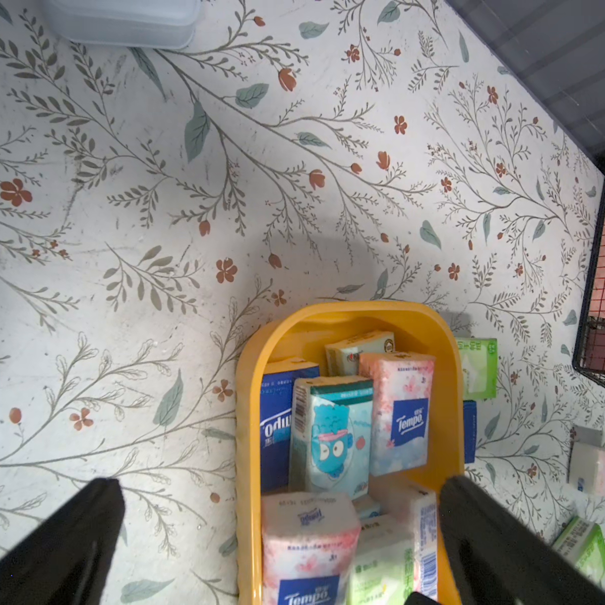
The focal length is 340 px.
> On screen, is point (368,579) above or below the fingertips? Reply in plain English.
In the photo, point (368,579) is below the fingertips.
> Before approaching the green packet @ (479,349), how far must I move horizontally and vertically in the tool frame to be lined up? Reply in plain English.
To center the green packet @ (479,349) on the tool axis, the gripper moves 18.3 cm to the right and 8.5 cm down.
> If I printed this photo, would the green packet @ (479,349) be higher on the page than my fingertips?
Yes.
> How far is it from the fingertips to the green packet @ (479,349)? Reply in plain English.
Straight-line range from the fingertips to the green packet @ (479,349): 27.8 cm.
